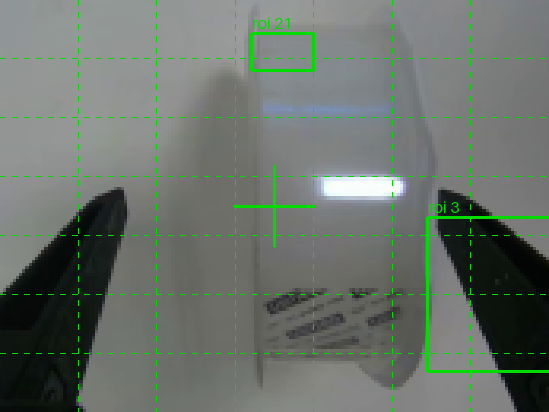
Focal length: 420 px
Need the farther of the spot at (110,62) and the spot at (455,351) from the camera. The spot at (455,351).
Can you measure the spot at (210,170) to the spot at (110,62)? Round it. 6 cm.
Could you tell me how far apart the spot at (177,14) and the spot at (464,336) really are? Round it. 21 cm.
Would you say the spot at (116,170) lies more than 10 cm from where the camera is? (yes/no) Yes.
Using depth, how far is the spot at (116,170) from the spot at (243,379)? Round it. 13 cm.
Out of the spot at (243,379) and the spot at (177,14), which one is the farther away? The spot at (243,379).
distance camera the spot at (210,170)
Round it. 19 cm.
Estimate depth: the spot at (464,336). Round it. 23 cm.
